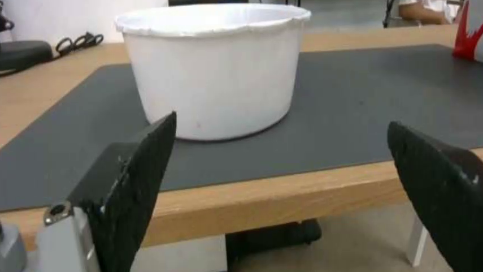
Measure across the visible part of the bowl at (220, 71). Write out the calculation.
Physical size: about 18.4 cm
Edges: (134, 74), (296, 69)
Size in pixels = sqrt((296 - 134)^2 + (74 - 69)^2) = 162 px
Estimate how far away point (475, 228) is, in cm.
7.9
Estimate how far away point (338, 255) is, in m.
1.233
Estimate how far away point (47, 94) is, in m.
0.444
